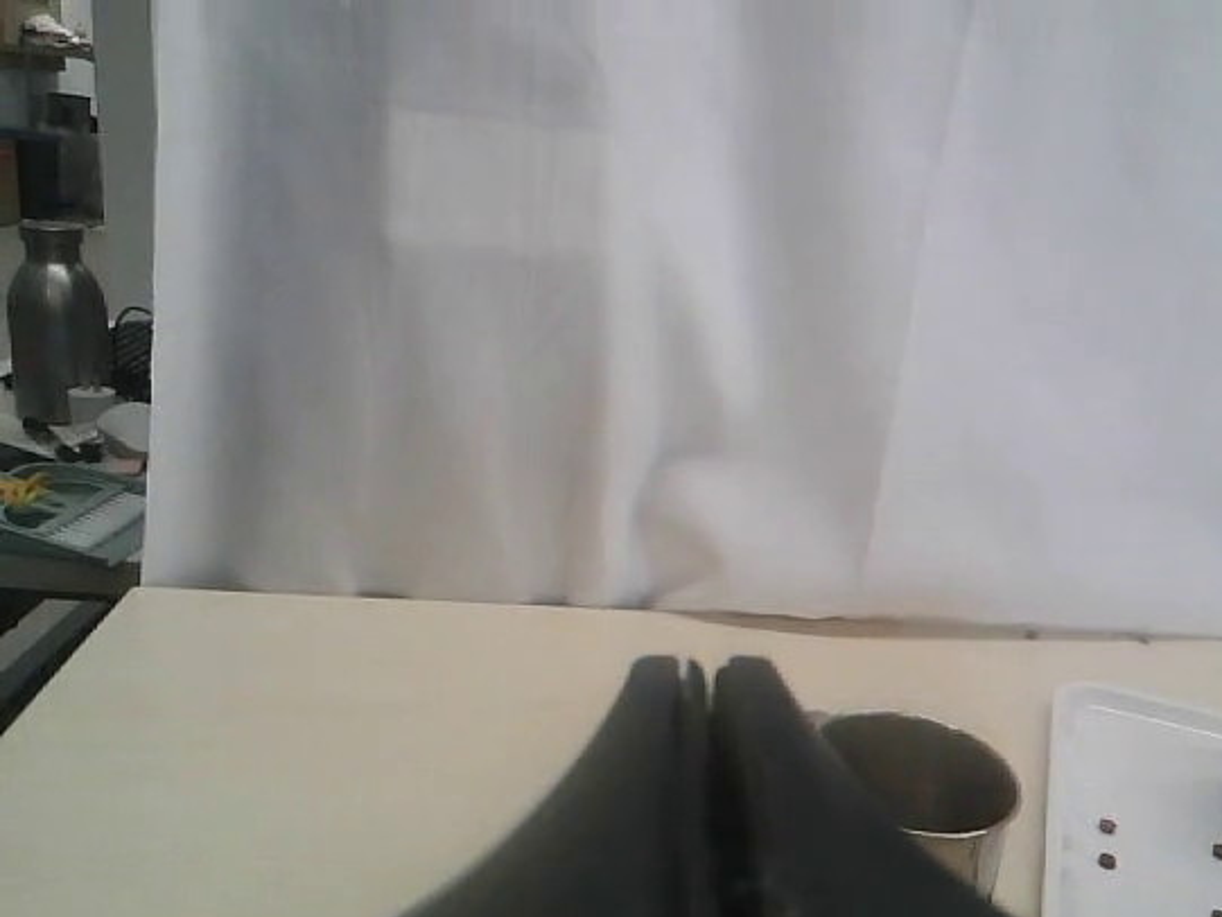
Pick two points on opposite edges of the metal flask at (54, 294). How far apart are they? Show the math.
True size ≈ 16.9 cm
Opposite edges: (48, 222), (67, 420)
Size in pixels = √((67 - 48)² + (420 - 222)²) = 199 px
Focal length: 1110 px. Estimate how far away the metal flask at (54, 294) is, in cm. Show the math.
Depth = focal length × true size / size in pixels = 1110 × 16.9 / 199 = 94.3 cm
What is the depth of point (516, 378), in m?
0.649
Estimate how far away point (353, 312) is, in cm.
62.7
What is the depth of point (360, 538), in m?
0.676
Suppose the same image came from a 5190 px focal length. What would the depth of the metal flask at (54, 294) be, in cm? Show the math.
Depth = focal length × true size / size in pixels = 5190 × 16.9 / 199 = 440.8 cm
